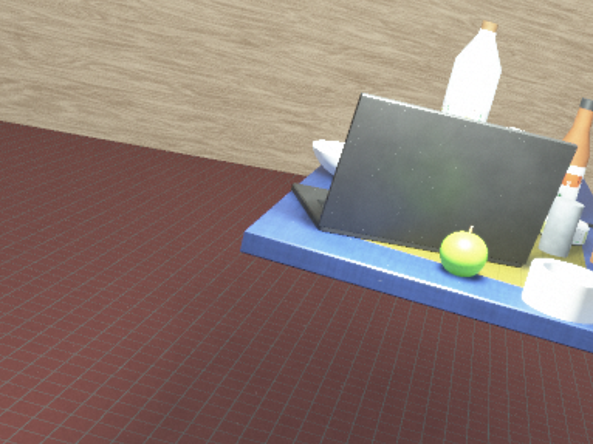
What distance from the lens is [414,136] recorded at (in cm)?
124.6

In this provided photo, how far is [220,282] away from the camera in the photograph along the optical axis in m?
2.96

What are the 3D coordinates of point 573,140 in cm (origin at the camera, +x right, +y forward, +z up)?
(48.6, 169.3, 14.6)

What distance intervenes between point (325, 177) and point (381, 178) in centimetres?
38.2

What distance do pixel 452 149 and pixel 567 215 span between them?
323 mm

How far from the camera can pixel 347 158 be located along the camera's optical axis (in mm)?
1251

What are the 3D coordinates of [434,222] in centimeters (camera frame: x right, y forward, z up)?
(18.5, 131.4, 0.1)

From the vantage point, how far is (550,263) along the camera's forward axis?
4.076 ft

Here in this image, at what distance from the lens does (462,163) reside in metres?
1.27

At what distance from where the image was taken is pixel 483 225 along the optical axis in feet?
4.35

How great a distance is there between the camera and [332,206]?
1.28 m

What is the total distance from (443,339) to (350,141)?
178.8 cm

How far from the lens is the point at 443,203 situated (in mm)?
1301

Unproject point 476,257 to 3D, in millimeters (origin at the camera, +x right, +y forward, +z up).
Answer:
(226, 1224, -44)

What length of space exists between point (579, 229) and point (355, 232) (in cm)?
48.6

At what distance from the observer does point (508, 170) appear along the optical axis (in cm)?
128.8
